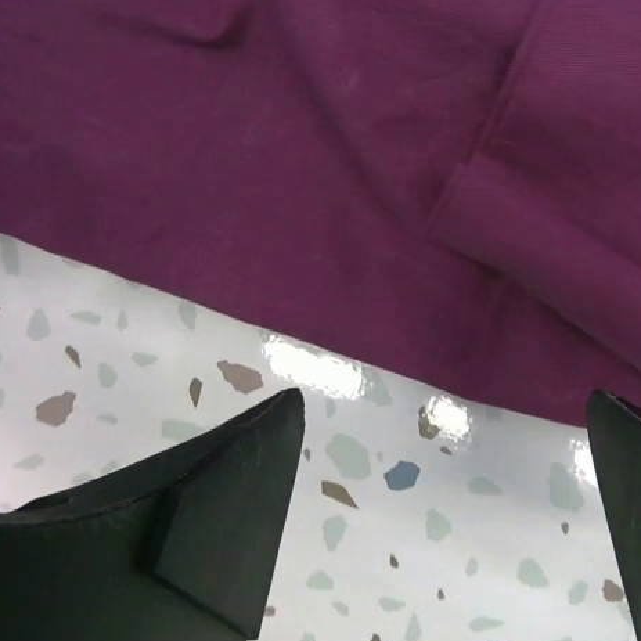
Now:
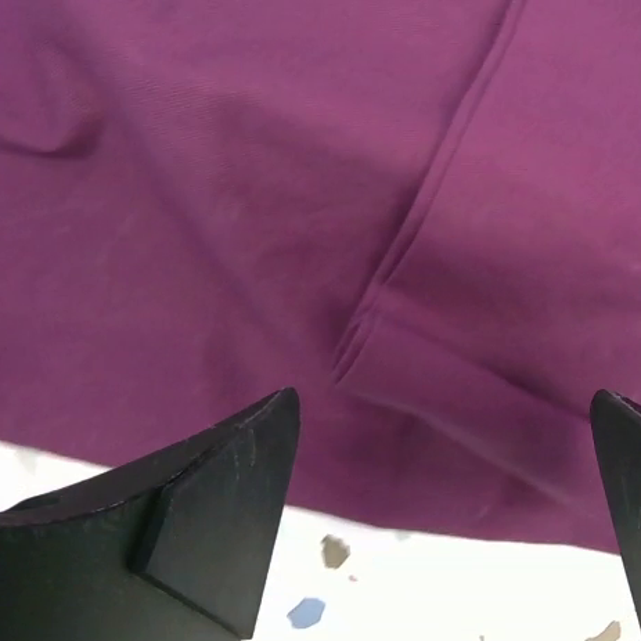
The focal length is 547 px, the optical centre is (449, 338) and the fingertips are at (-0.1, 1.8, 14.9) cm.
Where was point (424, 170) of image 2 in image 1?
[524, 26]
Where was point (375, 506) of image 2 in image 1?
[469, 379]
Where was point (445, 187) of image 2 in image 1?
[542, 41]
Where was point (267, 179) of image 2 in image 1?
[382, 46]
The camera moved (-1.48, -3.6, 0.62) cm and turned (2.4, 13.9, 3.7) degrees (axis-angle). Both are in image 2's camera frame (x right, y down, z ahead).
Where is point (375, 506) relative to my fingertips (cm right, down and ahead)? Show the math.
In image 1: (469, 379)
Lens distortion: small
Without the rotation = (469, 379) rotated by (-2.4, -13.9, -3.7) degrees = (338, 406)
Parallax in y = 406 - 506 = -100 px
Pixels from centre = 406 - 338 = 68 px
Depth = (focal length * move down - pixels from centre * move ahead) / parallax = (547 * (-3.6) - 68 * 0.62) / (-100) = (-1969.2 - 42.16) / (-100) = -2011.36 / (-100) = 20.1 cm
Right of the camera = (x - centre x) * depth / focal length = (375 - 449) * 20.1 / 547 = -2.7 cm
Down from the camera = (y - centre y) * depth / focal length = (506 - 338) * 20.1 / 547 = 6.2 cm
From the fingertips = (right, down, depth) - fingertips = (-2.7, 6.2, 20.1) - (-0.1, 1.8, 14.9) = (-2.6, 4.4, 5.2) cm
If I closed now, would that point be between the fingertips? no
